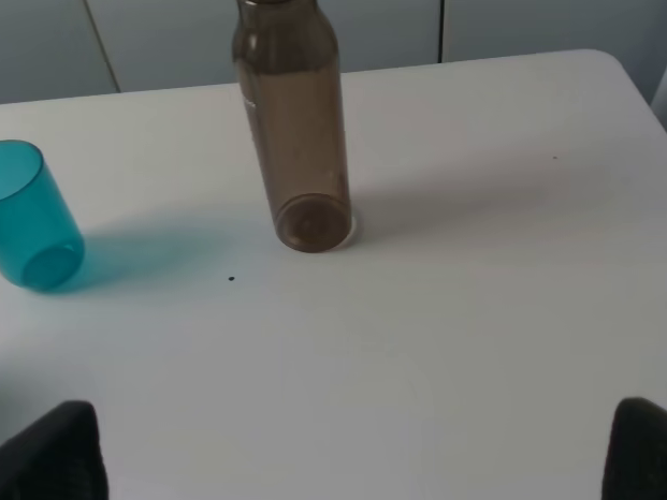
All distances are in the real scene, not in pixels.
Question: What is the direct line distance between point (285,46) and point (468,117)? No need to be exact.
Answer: ~0.28m

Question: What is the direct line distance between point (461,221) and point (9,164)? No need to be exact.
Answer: ~0.35m

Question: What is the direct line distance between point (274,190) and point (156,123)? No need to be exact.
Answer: ~0.22m

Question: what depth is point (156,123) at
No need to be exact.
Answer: ~0.63m

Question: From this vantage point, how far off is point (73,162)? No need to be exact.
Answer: ~0.59m

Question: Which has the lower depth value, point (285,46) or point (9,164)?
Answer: point (285,46)

